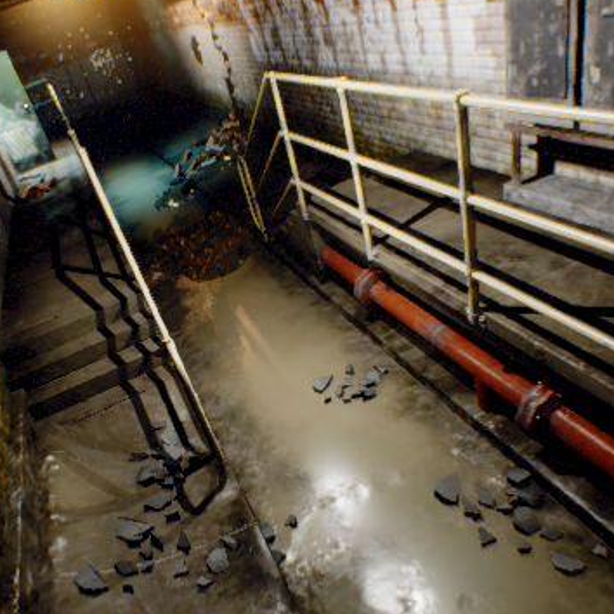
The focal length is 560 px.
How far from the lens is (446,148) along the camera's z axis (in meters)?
5.71

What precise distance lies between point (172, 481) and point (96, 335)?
1.65 m

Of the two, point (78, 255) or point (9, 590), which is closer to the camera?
point (9, 590)

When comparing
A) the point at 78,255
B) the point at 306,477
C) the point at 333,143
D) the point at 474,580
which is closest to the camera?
the point at 474,580

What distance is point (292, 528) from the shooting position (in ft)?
11.8

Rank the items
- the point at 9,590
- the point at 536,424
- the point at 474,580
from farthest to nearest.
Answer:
the point at 536,424
the point at 474,580
the point at 9,590

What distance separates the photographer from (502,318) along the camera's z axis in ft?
11.2

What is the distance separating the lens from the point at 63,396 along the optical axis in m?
4.45

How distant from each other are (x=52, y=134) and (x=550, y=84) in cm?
1424

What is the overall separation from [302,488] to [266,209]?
523 cm

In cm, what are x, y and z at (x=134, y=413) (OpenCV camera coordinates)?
(-144, 89, 439)

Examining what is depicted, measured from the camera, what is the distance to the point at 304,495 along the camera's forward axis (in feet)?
12.5

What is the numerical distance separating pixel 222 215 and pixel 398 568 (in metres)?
6.37

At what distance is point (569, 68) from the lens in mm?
3747

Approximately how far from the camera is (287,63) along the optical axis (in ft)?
27.2

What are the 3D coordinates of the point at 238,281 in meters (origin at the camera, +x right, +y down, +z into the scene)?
(-0.88, -0.29, 6.88)

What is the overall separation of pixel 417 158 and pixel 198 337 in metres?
2.90

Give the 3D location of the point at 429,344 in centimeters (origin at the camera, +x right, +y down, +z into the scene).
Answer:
(90, 31, 440)

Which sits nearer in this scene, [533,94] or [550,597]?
[550,597]

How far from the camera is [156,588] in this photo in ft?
10.3

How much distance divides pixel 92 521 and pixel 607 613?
303cm

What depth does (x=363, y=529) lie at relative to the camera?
349cm

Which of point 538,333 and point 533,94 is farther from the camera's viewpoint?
point 533,94
